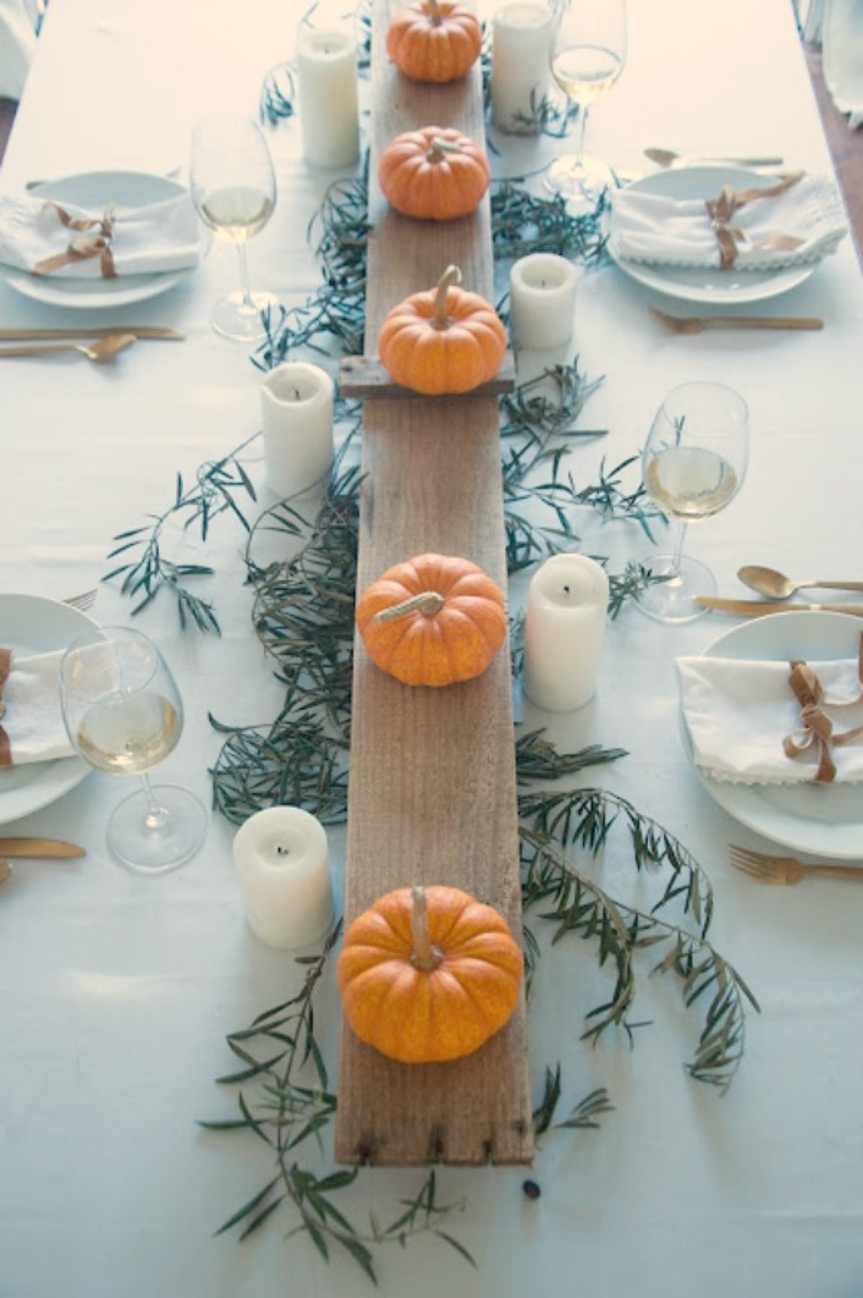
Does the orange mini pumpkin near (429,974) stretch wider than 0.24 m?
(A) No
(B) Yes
(A)
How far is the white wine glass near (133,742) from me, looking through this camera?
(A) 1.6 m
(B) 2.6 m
(A)
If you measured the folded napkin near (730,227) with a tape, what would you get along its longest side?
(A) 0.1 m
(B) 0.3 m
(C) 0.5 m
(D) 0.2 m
(D)
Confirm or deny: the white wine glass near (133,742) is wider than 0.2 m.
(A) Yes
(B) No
(B)
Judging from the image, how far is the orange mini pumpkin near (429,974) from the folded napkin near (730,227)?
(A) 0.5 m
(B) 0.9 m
(B)
